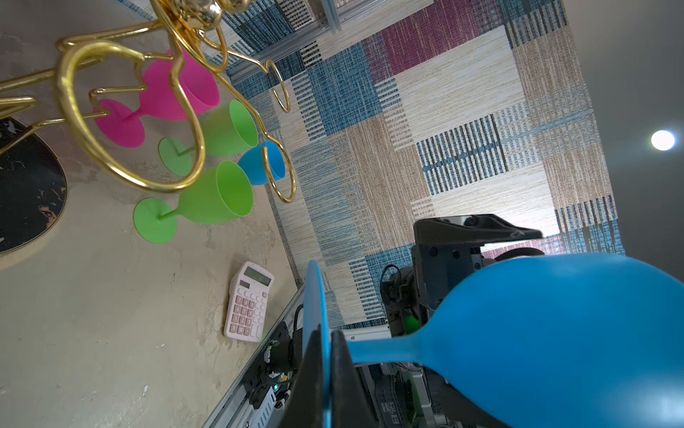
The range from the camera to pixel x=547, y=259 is 4.4 inches.
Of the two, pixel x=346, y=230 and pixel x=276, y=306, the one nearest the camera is pixel x=276, y=306.
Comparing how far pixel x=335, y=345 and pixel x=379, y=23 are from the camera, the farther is pixel x=379, y=23.
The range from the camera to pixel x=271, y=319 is 24.8 inches.
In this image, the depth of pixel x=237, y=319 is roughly 19.7 inches.
